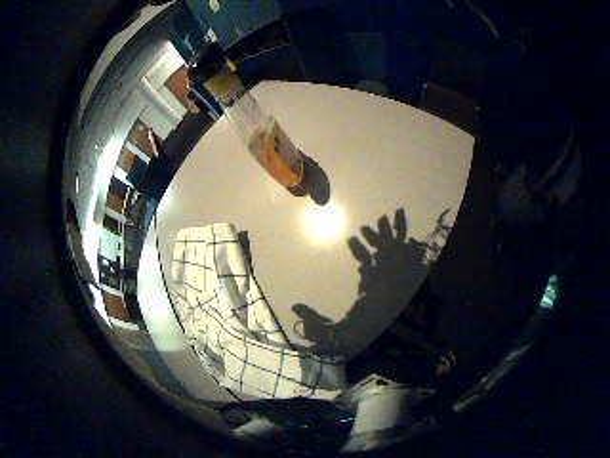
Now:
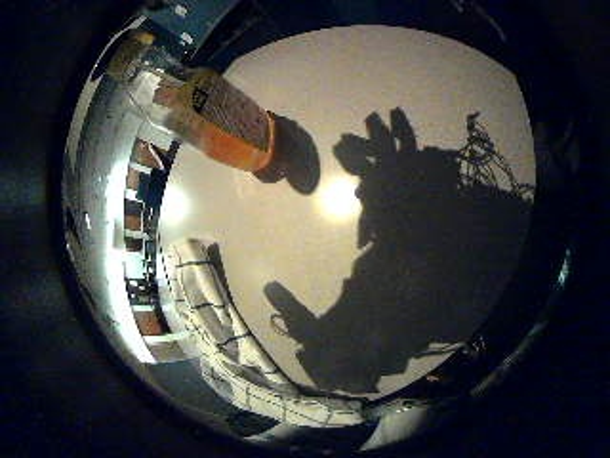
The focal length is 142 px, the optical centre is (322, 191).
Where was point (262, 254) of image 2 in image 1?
[288, 237]
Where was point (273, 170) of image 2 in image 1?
[299, 188]
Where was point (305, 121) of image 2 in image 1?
[324, 164]
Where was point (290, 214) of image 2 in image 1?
[311, 215]
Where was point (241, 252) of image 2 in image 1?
[270, 237]
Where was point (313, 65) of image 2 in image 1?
[331, 123]
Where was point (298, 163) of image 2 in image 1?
[318, 188]
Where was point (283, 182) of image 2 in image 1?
[307, 197]
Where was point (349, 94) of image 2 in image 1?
[351, 153]
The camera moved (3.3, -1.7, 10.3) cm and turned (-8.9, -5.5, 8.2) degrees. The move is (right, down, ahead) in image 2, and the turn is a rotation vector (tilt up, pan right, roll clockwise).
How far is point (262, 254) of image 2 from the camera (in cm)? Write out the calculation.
Same point in image 1: (288, 237)
Lens distortion: too large to triangulate
Estimated depth ≈ 12.2 cm
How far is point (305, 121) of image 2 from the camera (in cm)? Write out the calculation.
Same point in image 1: (324, 164)
Lens distortion: small
Without the rotation = (324, 164) rotated by (8.9, 5.5, -8.2) degrees = (332, 139)
Disparity in x = 332 - 305 = 27 px
Pixels from centre = 332 - 322 = 10 px
Depth = (focal length * move right - pixels from centre * move ahead) / disparity = (142 * 3.3 - 10 * 10.3) / 27 = (468.6 - 103) / 27 = 365.6 / 27 = 13.5 cm
